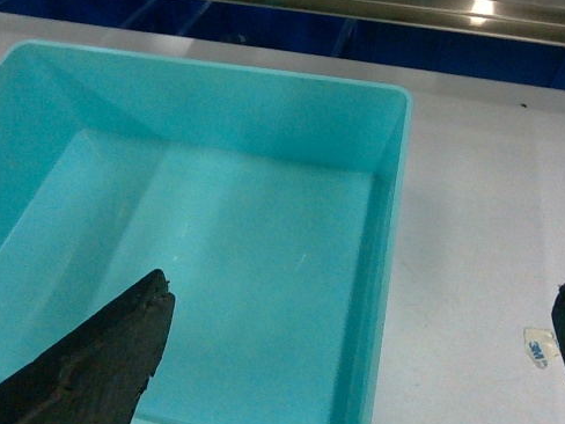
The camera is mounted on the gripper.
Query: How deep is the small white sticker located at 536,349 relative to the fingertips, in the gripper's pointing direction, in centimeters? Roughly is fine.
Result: around 14 cm
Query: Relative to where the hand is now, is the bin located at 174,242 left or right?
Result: left
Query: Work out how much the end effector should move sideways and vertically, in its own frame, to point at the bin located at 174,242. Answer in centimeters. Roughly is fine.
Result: left by 13 cm, down by 16 cm
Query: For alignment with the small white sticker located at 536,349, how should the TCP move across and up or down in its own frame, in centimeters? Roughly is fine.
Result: right by 14 cm, down by 19 cm
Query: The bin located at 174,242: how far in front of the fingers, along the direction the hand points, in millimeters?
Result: around 218 mm
